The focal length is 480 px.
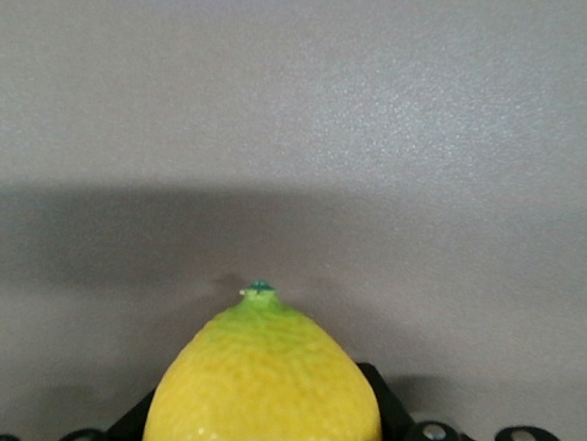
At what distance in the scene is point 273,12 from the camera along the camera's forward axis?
141mm

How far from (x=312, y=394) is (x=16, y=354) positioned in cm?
10.2

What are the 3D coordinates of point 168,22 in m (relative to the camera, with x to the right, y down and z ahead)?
(-0.037, -0.059, 0.142)

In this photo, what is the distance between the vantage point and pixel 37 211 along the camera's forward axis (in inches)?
5.81

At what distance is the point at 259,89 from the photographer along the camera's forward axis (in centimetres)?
14.3

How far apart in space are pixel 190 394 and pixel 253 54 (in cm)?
9.6

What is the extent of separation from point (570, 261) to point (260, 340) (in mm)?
101

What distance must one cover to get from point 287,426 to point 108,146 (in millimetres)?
97

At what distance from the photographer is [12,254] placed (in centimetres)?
14.9

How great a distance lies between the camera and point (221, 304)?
149 millimetres

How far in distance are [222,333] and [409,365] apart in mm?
65

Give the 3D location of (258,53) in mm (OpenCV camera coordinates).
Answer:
(-11, -50, 142)

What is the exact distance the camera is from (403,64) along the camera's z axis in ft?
0.466

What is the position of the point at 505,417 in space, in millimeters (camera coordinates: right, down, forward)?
(68, 63, 151)

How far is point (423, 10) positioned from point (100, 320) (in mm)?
138

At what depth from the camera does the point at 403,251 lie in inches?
5.79

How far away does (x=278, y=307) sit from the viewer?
0.129m

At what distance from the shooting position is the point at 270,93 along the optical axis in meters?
0.143
